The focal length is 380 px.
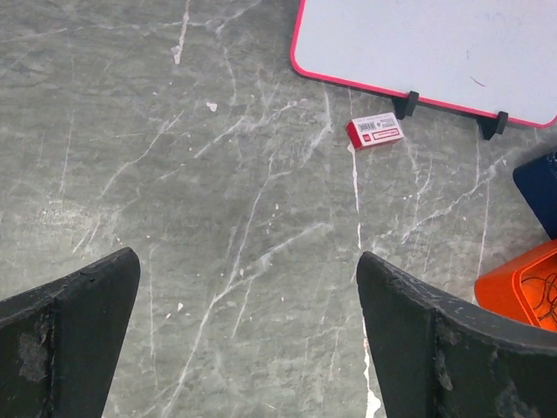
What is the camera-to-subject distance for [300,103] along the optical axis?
0.470 m

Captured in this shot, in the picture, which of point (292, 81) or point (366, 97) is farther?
point (366, 97)

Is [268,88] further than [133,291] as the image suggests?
Yes

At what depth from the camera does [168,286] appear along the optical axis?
1.114 ft

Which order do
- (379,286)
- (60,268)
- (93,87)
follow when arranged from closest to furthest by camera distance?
(379,286) → (60,268) → (93,87)

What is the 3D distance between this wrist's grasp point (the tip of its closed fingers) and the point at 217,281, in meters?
0.219

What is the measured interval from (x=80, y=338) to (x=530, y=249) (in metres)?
0.583

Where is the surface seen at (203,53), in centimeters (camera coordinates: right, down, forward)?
(-9.0, -18.4, 44.2)

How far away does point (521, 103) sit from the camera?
1.790 feet

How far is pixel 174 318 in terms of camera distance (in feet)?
1.089

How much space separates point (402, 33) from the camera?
1.555 ft

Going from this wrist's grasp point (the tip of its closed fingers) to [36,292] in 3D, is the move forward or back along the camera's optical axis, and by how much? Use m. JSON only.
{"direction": "back", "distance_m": 0.054}

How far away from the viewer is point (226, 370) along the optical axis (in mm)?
333

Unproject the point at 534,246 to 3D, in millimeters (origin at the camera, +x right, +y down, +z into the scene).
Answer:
(353, 52, 529)

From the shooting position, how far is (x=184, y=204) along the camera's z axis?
1.220 ft

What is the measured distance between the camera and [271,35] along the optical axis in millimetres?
491

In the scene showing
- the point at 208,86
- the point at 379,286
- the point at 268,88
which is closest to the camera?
the point at 379,286

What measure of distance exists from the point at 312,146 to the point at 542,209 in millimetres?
353

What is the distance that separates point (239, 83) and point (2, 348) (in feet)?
1.372

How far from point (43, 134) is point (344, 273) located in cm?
33.2

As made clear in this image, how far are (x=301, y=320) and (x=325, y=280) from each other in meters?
0.050

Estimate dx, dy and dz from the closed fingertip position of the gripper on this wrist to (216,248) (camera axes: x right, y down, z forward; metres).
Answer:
(-0.049, 0.021, 0.219)

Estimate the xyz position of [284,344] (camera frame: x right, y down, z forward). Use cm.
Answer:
(0.5, 13.0, 35.9)

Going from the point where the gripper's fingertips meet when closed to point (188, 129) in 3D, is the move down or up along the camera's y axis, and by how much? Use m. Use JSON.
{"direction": "up", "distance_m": 0.104}

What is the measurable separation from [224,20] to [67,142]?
0.822ft

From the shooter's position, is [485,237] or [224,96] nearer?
[224,96]

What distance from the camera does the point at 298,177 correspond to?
0.430 m
